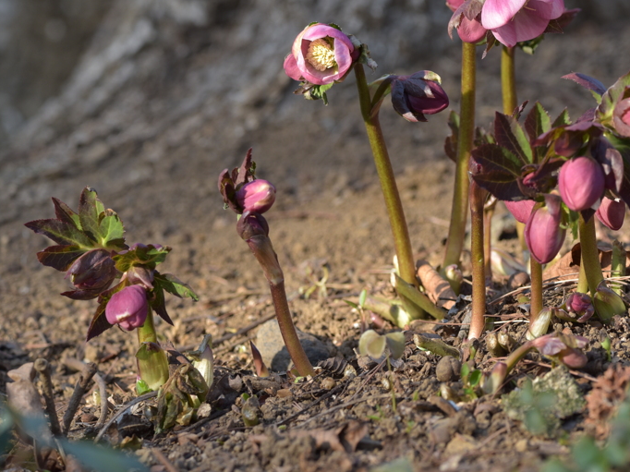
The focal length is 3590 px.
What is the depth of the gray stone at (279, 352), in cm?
237.6
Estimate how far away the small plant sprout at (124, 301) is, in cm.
229.6
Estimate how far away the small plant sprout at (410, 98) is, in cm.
228.8
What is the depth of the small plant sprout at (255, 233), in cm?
228.6
